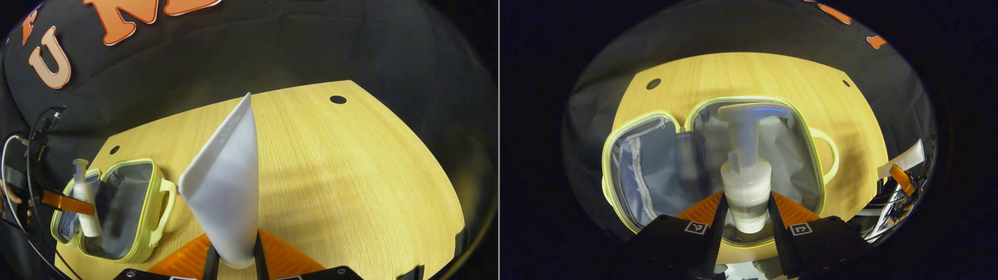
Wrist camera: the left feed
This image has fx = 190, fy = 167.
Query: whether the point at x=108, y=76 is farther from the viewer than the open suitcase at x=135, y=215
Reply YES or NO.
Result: YES
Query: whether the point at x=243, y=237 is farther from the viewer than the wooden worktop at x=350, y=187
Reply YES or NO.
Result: NO
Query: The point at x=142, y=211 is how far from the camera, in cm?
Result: ~27.3 cm
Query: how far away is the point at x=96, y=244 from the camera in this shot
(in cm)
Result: ~25.5 cm
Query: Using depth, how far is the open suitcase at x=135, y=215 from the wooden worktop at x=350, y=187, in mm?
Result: ~487 mm
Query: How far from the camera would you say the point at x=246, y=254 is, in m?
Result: ~0.108 m
